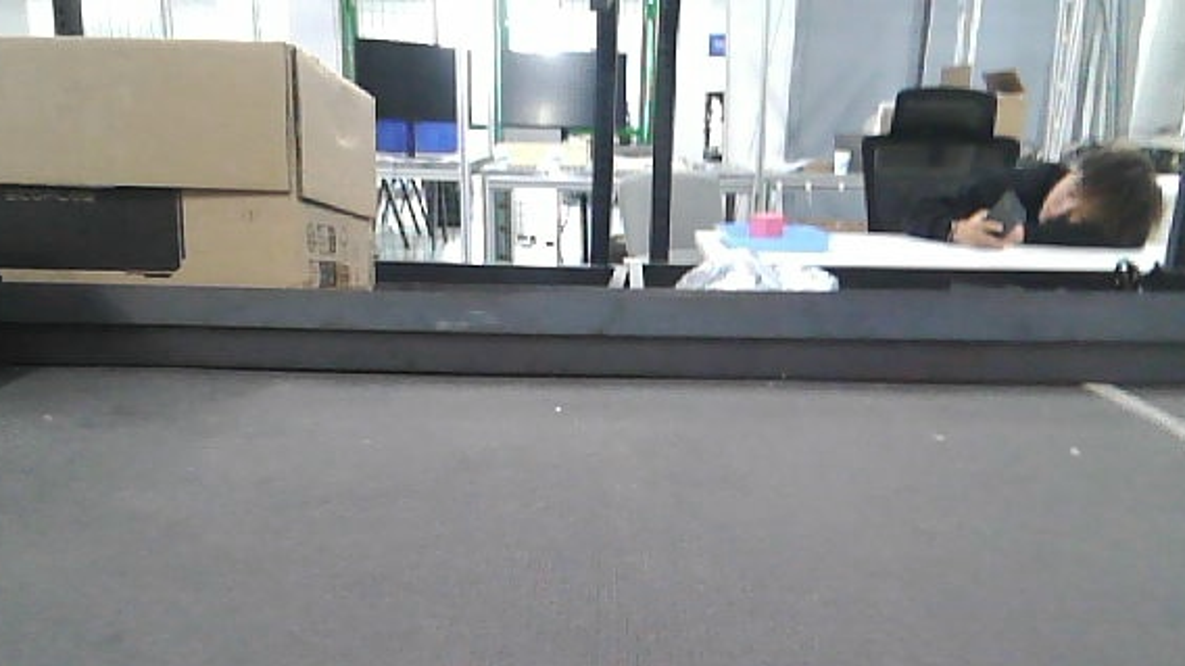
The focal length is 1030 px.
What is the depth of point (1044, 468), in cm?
72.4
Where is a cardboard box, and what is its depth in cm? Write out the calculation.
Pixel: (109, 157)
Endpoints: (151, 283), (157, 43)
Span in pixels = sqrt((157 - 151)**2 + (283 - 43)**2) = 240 px
Physical span ~ 20.9 cm
Distance = focal length * physical span / span in pixels = 1030 * 20.9 / 240 = 89.7 cm
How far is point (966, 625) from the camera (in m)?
0.504
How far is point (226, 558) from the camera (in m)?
0.567
